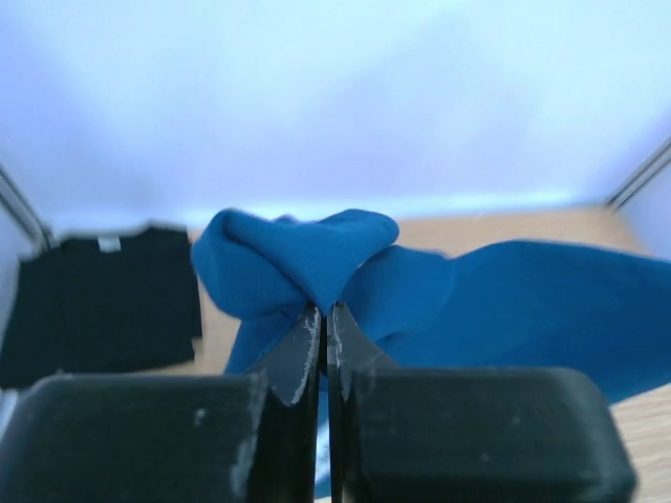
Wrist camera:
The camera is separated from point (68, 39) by 0.474 metres.
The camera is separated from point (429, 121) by 0.668 metres.
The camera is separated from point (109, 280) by 0.609 metres.
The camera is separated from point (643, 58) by 0.633 metres.
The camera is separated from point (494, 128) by 0.707 metres.
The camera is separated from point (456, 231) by 0.782 metres.
